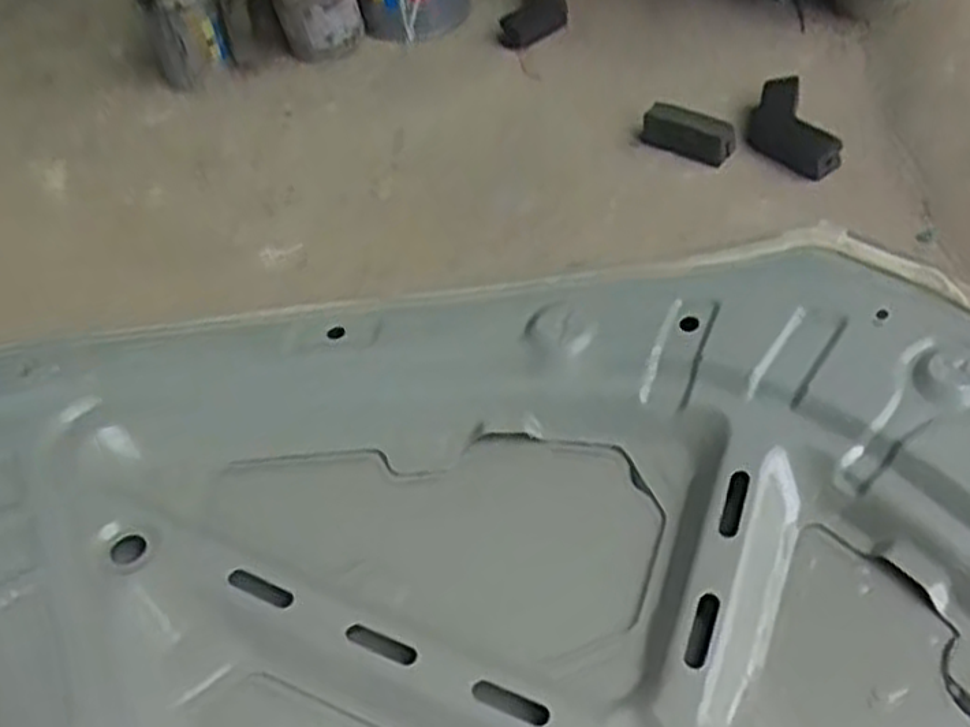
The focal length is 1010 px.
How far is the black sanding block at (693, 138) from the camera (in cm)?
115.0
